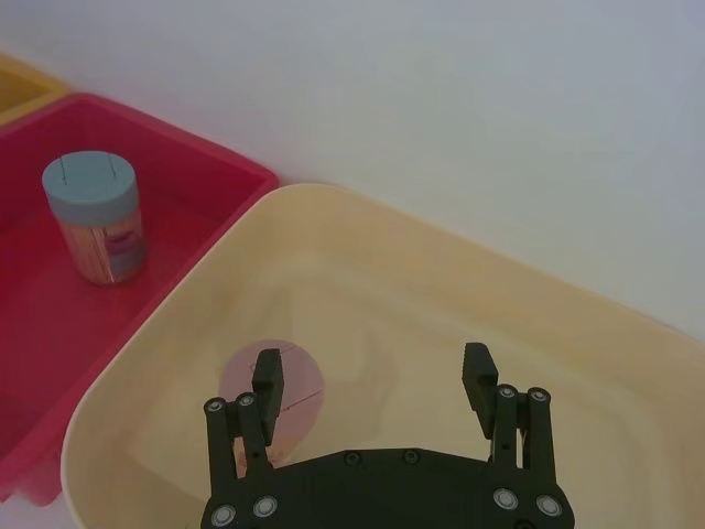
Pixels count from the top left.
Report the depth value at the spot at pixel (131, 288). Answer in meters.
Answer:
about 0.301m
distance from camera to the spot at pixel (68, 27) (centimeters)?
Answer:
about 30.4cm
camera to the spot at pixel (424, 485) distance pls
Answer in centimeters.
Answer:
about 10.1cm
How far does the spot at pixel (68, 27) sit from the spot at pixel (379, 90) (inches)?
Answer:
about 9.1in
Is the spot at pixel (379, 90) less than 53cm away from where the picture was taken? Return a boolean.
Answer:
true
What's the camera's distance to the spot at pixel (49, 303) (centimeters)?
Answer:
about 28.1cm
